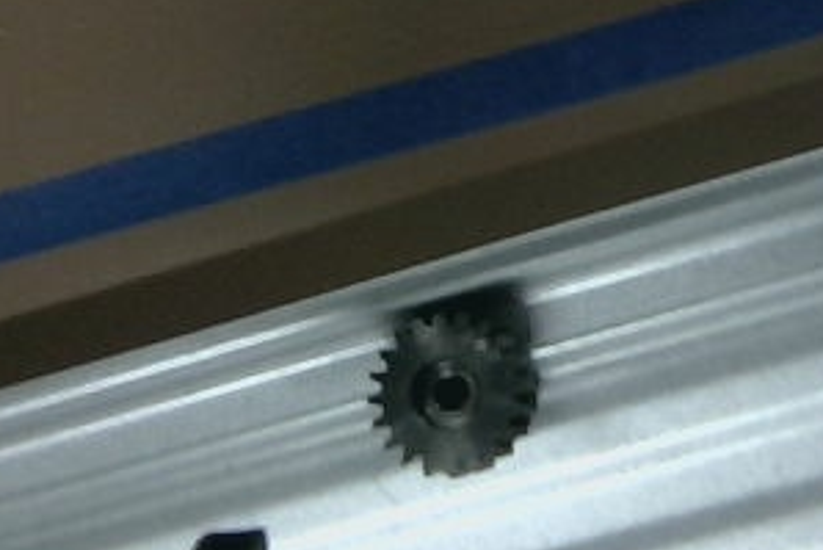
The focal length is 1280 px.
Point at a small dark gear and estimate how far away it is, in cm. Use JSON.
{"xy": [454, 399], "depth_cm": 17.4}
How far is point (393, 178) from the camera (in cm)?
18.5
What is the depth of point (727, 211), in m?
0.173
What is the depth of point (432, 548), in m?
0.180
